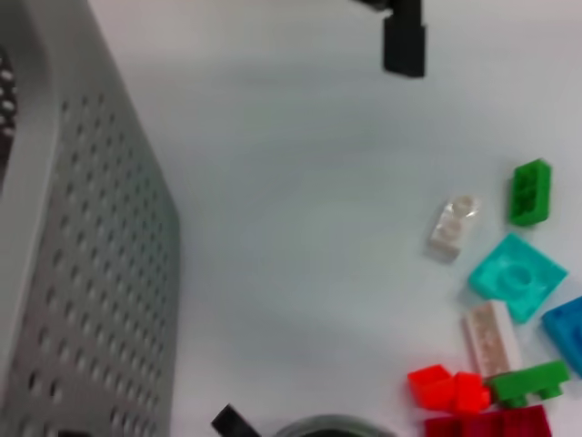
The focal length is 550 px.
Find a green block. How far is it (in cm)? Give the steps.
Location: (529, 191)
Endpoints: (527, 227), (530, 162)
Span in the image = sqrt((530 - 527)**2 + (227 - 162)**2) = 65 px
Actual span ~ 3.3 cm
Depth = focal length * actual span / span in the image = 550 * 3.3 / 65 = 27.9 cm
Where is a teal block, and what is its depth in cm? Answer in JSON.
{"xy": [517, 276], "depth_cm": 25.7}
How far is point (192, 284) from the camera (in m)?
0.27
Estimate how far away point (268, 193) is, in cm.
29.4
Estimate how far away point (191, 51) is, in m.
0.35
